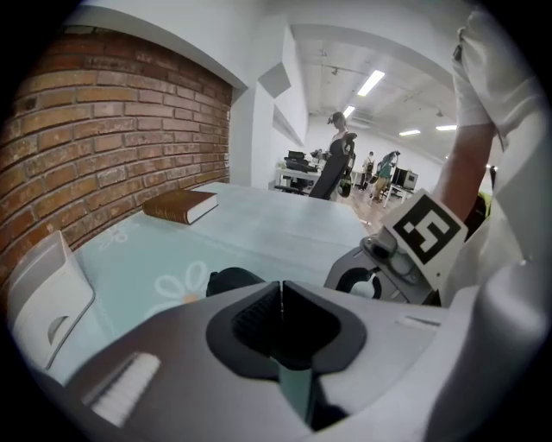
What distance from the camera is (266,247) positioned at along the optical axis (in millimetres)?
292

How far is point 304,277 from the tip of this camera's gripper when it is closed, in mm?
133

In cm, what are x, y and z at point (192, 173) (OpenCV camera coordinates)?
(-48.9, -26.6, 65.2)

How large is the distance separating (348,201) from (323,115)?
3566mm

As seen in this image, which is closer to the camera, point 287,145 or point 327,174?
point 327,174

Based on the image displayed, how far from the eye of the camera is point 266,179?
1.24 meters

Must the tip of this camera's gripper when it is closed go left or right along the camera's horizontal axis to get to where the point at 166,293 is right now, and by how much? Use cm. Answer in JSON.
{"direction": "left", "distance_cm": 18.3}

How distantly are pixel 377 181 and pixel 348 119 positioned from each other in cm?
285.0

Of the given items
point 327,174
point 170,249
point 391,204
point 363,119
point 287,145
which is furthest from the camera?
point 363,119

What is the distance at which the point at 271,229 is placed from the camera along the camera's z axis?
14.30 inches

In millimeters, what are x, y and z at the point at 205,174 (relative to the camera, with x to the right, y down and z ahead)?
(-465, -287, 756)

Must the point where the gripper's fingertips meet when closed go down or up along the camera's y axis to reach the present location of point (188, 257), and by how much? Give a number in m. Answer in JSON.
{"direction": "down", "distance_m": 0.024}

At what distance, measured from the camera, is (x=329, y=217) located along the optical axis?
466 millimetres

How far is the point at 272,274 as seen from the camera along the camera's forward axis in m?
0.23

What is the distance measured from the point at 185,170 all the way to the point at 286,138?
270.2 centimetres

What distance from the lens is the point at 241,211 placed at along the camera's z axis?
43.9cm

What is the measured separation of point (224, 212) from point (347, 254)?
0.38 metres

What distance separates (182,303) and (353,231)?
0.47 m

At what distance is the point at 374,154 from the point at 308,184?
4.34 metres

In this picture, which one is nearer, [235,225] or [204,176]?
[235,225]

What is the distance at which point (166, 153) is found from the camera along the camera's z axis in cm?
45.5

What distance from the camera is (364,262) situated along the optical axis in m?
0.14

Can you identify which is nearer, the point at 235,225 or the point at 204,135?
the point at 235,225

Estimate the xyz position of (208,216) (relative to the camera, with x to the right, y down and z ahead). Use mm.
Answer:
(-221, -10, 387)

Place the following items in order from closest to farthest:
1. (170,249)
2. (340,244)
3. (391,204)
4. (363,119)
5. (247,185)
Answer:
(170,249), (340,244), (247,185), (391,204), (363,119)

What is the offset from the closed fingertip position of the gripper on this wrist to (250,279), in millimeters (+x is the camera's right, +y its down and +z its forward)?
(-41, 20, 40)

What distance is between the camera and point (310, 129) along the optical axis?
445.5 centimetres
